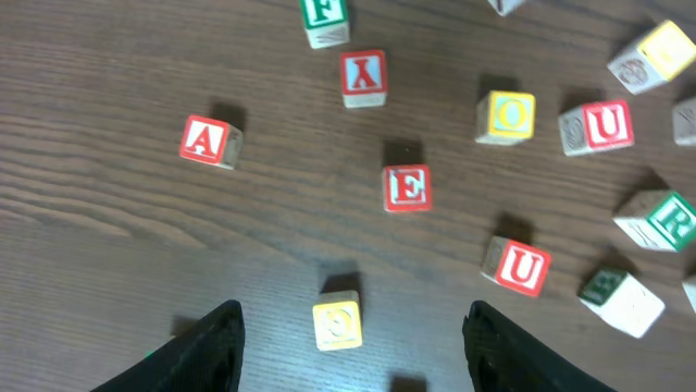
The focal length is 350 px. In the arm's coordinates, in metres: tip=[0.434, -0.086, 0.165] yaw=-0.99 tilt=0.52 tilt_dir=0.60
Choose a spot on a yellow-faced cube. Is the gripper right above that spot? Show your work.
Yellow-faced cube: at (337, 308)
Going straight down, the gripper lands at: (351, 254)
Offset right in the image ~ -0.009 m
Offset up in the image ~ -0.034 m
Image right, in the arm's axes = (cos(yaw), sin(yaw)) = (cos(-0.99), sin(-0.99)) = (0.549, -0.836)
Image up, in the arm's axes = (-sin(yaw), cos(yaw)) = (0.836, 0.549)
Move = offset right * image right + offset up * image up = -0.009 * (0.549, -0.836) + (-0.034) * (0.836, 0.549) = (-0.033, -0.011) m
New position = tip + move = (0.434, -0.086) + (-0.033, -0.011) = (0.401, -0.097) m
Length of the move = sqrt((-0.033)**2 + (-0.011)**2) = 0.035 m
Lined up (within 0.02 m)? 0.035 >= 0.02, so no
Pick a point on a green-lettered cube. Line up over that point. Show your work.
Green-lettered cube: at (322, 17)
Going straight down, the gripper lands at: (351, 254)
Offset right in the image ~ -0.021 m
Offset up in the image ~ 0.165 m
Image right, in the arm's axes = (cos(yaw), sin(yaw)) = (cos(-0.99), sin(-0.99)) = (0.549, -0.836)
Image up, in the arm's axes = (-sin(yaw), cos(yaw)) = (0.836, 0.549)
Move = offset right * image right + offset up * image up = -0.021 * (0.549, -0.836) + 0.165 * (0.836, 0.549) = (0.126, 0.108) m
New position = tip + move = (0.434, -0.086) + (0.126, 0.108) = (0.560, 0.022) m
Length of the move = sqrt(0.126**2 + 0.108**2) = 0.166 m
Lined up before the move (within 0.02 m)? 0.166 >= 0.02, so no
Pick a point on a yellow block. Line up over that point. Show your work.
Yellow block: at (668, 48)
Going straight down, the gripper lands at: (351, 254)
Offset right in the image ~ 0.206 m
Offset up in the image ~ 0.139 m
Image right, in the arm's axes = (cos(yaw), sin(yaw)) = (cos(-0.99), sin(-0.99)) = (0.549, -0.836)
Image up, in the arm's axes = (-sin(yaw), cos(yaw)) = (0.836, 0.549)
Move = offset right * image right + offset up * image up = 0.206 * (0.549, -0.836) + 0.139 * (0.836, 0.549) = (0.229, -0.096) m
New position = tip + move = (0.434, -0.086) + (0.229, -0.096) = (0.663, -0.182) m
Length of the move = sqrt(0.229**2 + (-0.096)**2) = 0.248 m
Lined up before the move (within 0.02 m)? 0.248 >= 0.02, so no
